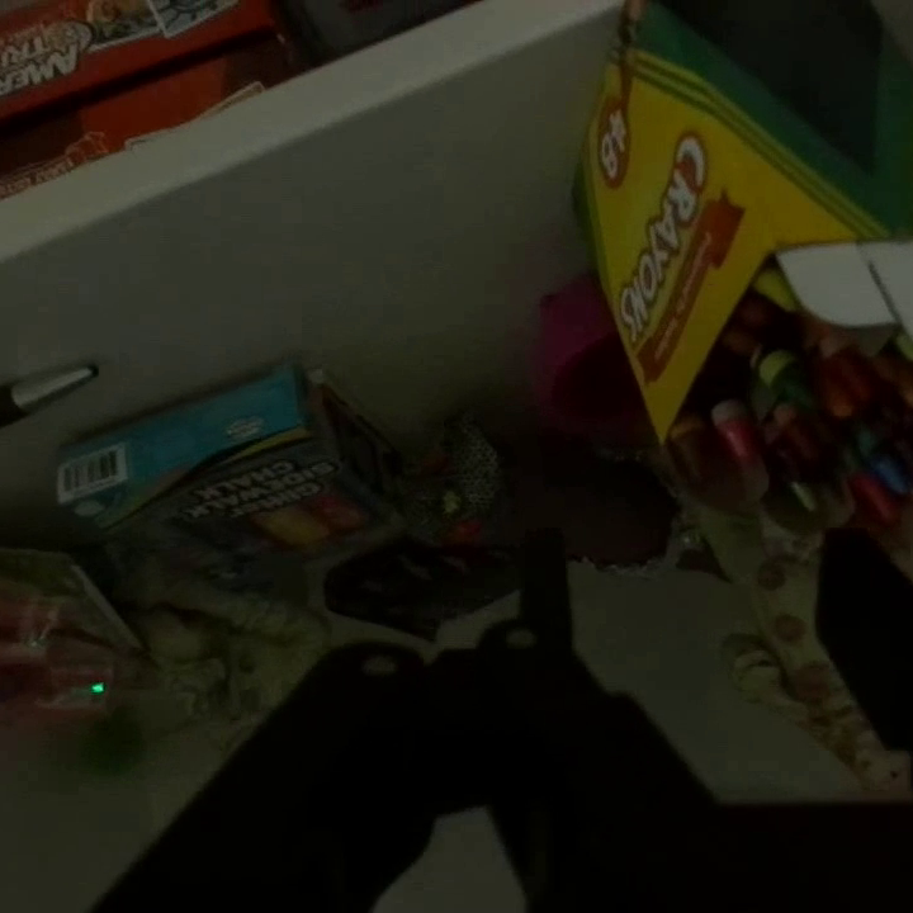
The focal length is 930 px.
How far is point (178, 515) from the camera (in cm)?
30.8
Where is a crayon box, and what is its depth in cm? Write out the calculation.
Location: (235, 486)
Endpoints: (105, 539), (381, 436)
Span in the image = sqrt((381 - 105)^2 + (539 - 436)^2) = 295 px
True span ≈ 9.8 cm
Distance from the camera = focal length * true span / span in the image = 930 * 9.8 / 295 = 30.9 cm
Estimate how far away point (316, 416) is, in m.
0.292
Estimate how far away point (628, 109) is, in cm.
21.9
